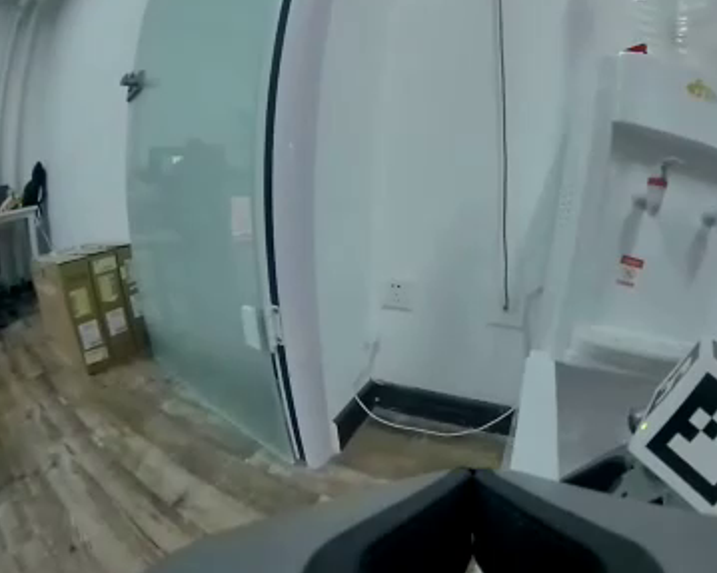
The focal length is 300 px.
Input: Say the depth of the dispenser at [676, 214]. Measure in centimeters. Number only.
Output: 25.9
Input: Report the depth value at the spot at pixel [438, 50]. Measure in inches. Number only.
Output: 23.0
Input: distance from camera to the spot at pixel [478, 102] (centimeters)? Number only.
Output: 57.0
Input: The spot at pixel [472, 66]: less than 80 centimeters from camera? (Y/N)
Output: Y
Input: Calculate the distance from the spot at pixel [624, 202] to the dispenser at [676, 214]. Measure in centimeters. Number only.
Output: 8.3
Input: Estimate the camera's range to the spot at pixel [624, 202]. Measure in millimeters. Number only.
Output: 294
